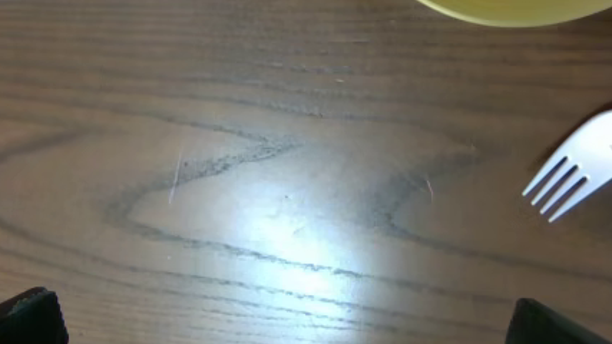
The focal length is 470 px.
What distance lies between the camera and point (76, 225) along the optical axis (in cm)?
25.5

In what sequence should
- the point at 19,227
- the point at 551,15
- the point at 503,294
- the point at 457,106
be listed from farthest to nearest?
the point at 19,227 > the point at 503,294 > the point at 457,106 > the point at 551,15

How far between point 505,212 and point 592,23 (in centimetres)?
8.4

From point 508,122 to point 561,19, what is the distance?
64 millimetres

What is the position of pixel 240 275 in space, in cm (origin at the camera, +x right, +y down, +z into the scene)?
(-3.6, 5.5, 24.8)

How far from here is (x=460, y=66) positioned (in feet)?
0.647

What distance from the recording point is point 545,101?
0.645ft

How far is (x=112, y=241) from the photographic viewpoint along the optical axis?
0.836ft

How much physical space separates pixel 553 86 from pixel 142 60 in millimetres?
182

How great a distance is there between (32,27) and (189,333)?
0.185 meters

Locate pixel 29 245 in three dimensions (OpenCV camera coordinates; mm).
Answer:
(-164, 44, 265)

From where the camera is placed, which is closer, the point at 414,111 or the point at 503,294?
the point at 414,111

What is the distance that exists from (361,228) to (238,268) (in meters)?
0.070

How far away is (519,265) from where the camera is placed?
222mm

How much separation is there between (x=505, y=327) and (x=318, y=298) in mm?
92

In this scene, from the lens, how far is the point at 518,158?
8.11 inches

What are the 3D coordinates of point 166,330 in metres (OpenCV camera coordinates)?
(-0.081, 0.093, 0.269)

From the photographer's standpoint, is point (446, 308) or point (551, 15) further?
point (446, 308)

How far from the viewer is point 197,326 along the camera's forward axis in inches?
10.40

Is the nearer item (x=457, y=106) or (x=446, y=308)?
(x=457, y=106)

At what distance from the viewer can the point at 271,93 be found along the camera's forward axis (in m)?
0.213

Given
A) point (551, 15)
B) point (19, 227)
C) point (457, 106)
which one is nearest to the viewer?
point (551, 15)

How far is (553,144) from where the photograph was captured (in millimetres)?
202
